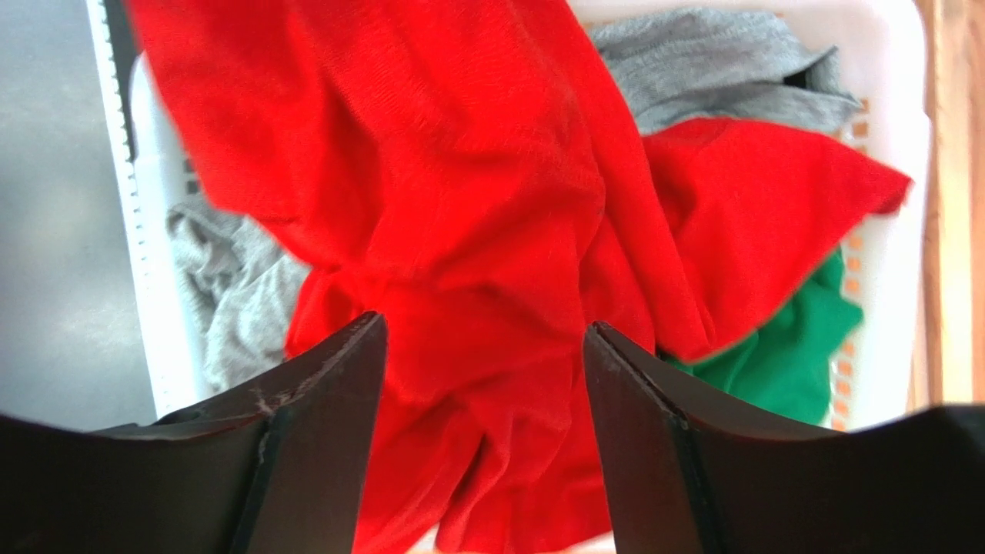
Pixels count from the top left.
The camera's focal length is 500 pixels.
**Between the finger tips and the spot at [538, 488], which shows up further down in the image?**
the spot at [538, 488]

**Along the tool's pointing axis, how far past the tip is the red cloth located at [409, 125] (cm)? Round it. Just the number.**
4

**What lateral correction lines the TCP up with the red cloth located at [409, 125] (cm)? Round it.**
left 2

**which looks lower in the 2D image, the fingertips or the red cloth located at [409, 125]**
the fingertips

